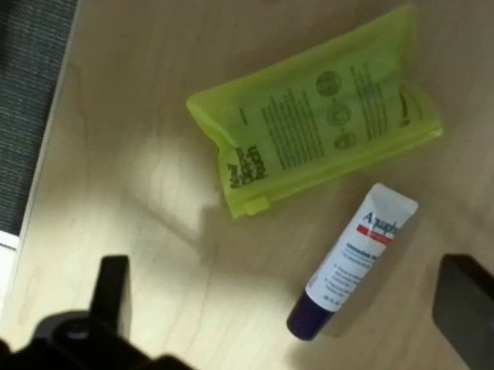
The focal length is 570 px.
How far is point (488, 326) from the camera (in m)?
0.135
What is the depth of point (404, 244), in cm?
27.6
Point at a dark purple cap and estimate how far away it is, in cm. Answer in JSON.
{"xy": [310, 318], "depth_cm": 27.4}
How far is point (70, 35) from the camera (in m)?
0.242
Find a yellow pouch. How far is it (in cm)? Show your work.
Position in the image: (313, 112)
Endpoints: (217, 158), (407, 78)
Span in the image = √((407 - 217)² + (158 - 78)²) = 206 px
Physical span ≈ 8.3 cm
Distance from the camera = focal length × physical span / span in the image = 570 × 8.3 / 206 = 23.0 cm
